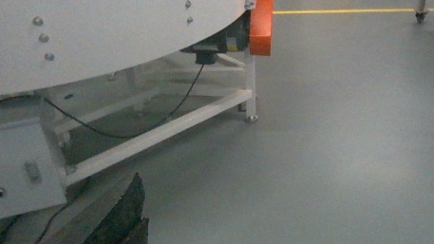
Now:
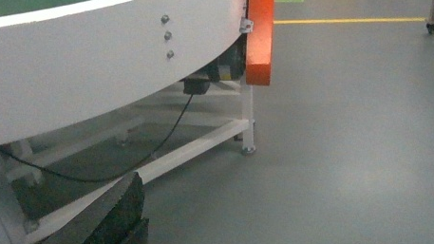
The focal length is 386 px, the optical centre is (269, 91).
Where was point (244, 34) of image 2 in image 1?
[248, 11]
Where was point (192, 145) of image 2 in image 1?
[202, 110]
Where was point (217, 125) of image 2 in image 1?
[223, 95]
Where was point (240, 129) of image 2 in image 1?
[244, 98]
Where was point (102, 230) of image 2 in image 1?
on the gripper
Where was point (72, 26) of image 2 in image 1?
out of view
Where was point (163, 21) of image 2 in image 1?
out of view
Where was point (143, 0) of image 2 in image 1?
out of view
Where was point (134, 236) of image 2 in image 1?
on the gripper
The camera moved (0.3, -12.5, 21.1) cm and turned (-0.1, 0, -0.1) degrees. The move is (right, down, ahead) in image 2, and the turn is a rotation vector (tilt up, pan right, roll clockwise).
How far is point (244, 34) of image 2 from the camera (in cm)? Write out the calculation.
Match in image 1: (248, 11)
Lens distortion: small
Without the rotation = (248, 11) rotated by (0.1, 0, 0.1) degrees = (248, 10)
Disparity in y = 10 - 34 = -24 px
Pixels from centre = 10 - 91 = -81 px
Depth = (focal length * move down - pixels from centre * move ahead) / disparity = (386 * (-12.5) - (-81) * 21.1) / (-24) = (-4825 - (-1709.1)) / (-24) = -3115.9 / (-24) = 129.8 cm
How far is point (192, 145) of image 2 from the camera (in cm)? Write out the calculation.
Match in image 1: (202, 110)
Lens distortion: small
Without the rotation = (202, 110) rotated by (0.1, 0, 0.1) degrees = (202, 109)
Disparity in y = 109 - 145 = -36 px
Pixels from centre = 109 - 91 = 18 px
Depth = (focal length * move down - pixels from centre * move ahead) / disparity = (386 * (-12.5) - 18 * 21.1) / (-36) = (-4825 - 379.8) / (-36) = -5204.8 / (-36) = 144.6 cm
